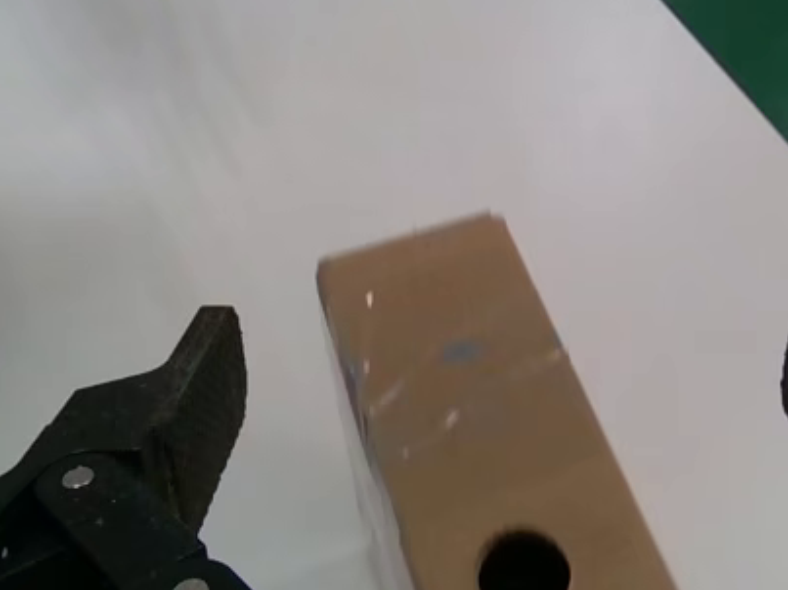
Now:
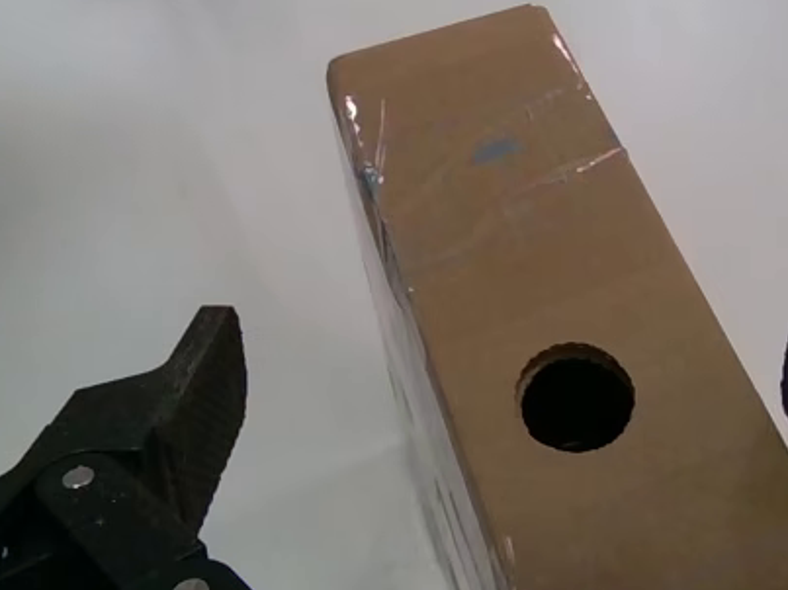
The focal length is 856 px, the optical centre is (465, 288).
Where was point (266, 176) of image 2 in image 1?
[241, 286]
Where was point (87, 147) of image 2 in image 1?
[69, 253]
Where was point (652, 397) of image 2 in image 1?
[584, 573]
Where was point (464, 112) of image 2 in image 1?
[436, 331]
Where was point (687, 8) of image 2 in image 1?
[630, 134]
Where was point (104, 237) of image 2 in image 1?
[85, 342]
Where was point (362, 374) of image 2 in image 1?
[329, 478]
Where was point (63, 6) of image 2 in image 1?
[48, 114]
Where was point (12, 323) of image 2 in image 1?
out of view
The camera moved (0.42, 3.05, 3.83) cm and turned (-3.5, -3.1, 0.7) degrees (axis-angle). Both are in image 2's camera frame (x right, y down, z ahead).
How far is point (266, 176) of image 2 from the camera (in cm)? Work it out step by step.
In image 1: (241, 286)
Lens distortion: small
Corrected for the turn = (241, 286) rotated by (3.5, 3.1, -0.7) degrees = (289, 236)
Shift in y = 236 - 176 = 60 px
Pixels from centre = 236 - 288 = -52 px
Depth = (focal length * move down - pixels from centre * move ahead) / shift = (856 * 3.05 - (-52) * 3.83) / 60 = (2610.8 - (-199.16)) / 60 = 2809.96 / 60 = 46.8 cm
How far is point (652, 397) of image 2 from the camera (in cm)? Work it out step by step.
In image 1: (584, 573)
Lens distortion: small
Corrected for the turn = (584, 573) rotated by (3.5, 3.1, -0.7) degrees = (632, 517)
Shift in y = 517 - 397 = 120 px
Pixels from centre = 517 - 288 = 229 px
Depth = (focal length * move down - pixels from centre * move ahead) / shift = (856 * 3.05 - 229 * 3.83) / 120 = (2610.8 - 877.07) / 120 = 1733.73 / 120 = 14.4 cm
